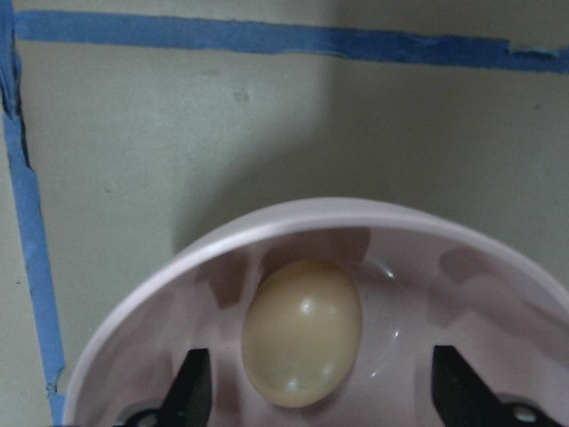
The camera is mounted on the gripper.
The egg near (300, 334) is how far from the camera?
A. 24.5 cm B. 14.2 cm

B. 14.2 cm

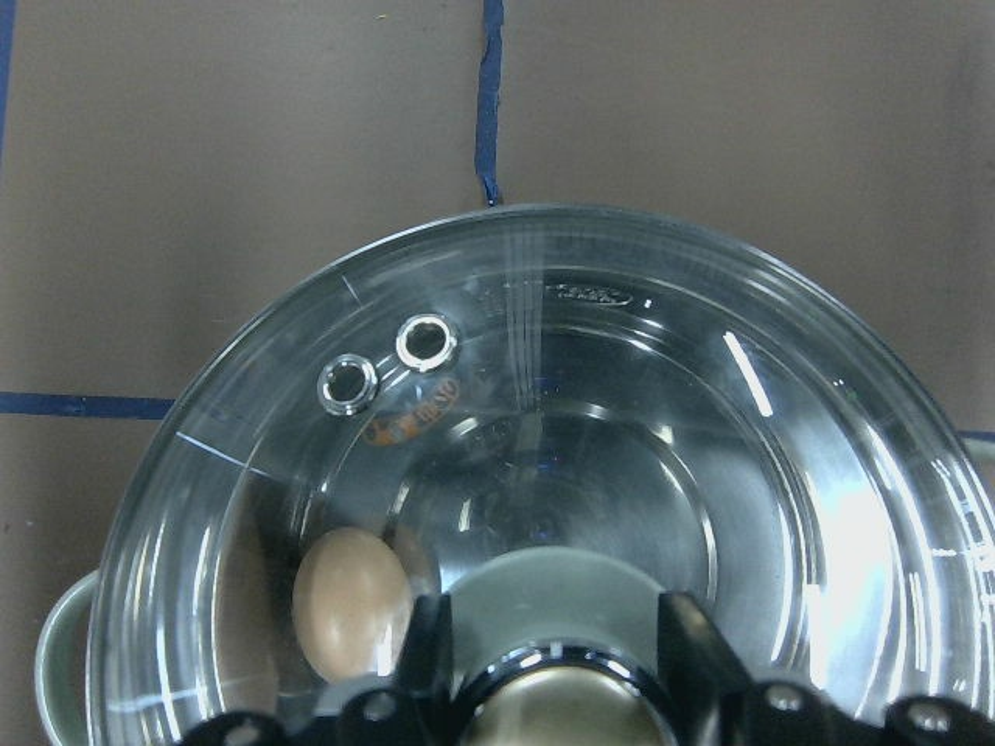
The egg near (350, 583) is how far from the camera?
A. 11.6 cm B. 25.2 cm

B. 25.2 cm

